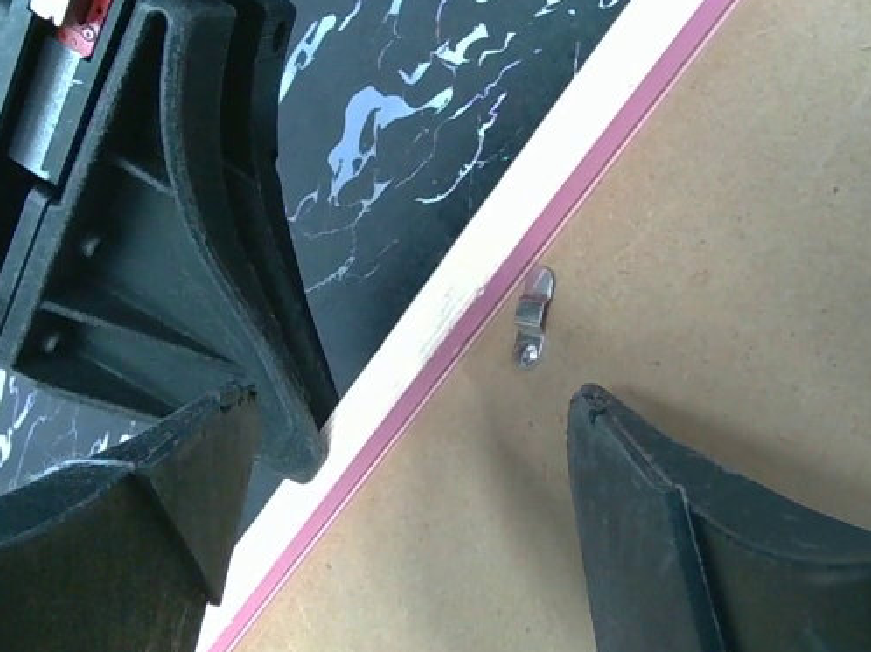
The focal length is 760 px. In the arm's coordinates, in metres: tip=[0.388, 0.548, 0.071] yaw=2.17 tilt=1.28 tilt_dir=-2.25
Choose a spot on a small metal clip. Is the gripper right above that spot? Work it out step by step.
Small metal clip: pixel (534, 301)
Going straight down, the gripper lands at: (516, 415)
Error right in the picture ≈ 0.009 m
Error up in the picture ≈ 0.024 m
Picture right, in the arm's axes = (cos(yaw), sin(yaw)) = (cos(2.17), sin(2.17)) = (-0.564, 0.826)
Picture up, in the arm's axes = (-sin(yaw), cos(yaw)) = (-0.826, -0.564)
Move = error right × picture right + error up × picture up = 0.009 × (-0.564, 0.826) + 0.024 × (-0.826, -0.564) = (-0.025, -0.006) m
New position = tip + move = (0.388, 0.548) + (-0.025, -0.006) = (0.363, 0.542) m
Length of the move = √((-0.025)² + (-0.006)²) = 0.026 m
Lined up (within 0.02 m)? 0.026 ≥ 0.02, so no
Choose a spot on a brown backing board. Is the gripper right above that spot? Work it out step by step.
Brown backing board: pixel (863, 256)
Going straight down, the gripper lands at: (516, 415)
Error right in the picture ≈ 0.076 m
Error up in the picture ≈ 0.019 m
Picture right, in the arm's axes = (cos(yaw), sin(yaw)) = (cos(2.17), sin(2.17)) = (-0.564, 0.826)
Picture up, in the arm's axes = (-sin(yaw), cos(yaw)) = (-0.826, -0.564)
Move = error right × picture right + error up × picture up = 0.076 × (-0.564, 0.826) + 0.019 × (-0.826, -0.564) = (-0.059, 0.052) m
New position = tip + move = (0.388, 0.548) + (-0.059, 0.052) = (0.329, 0.600) m
Length of the move = √((-0.059)² + 0.052²) = 0.079 m
Lined up (within 0.02 m)? 0.079 ≥ 0.02, so no
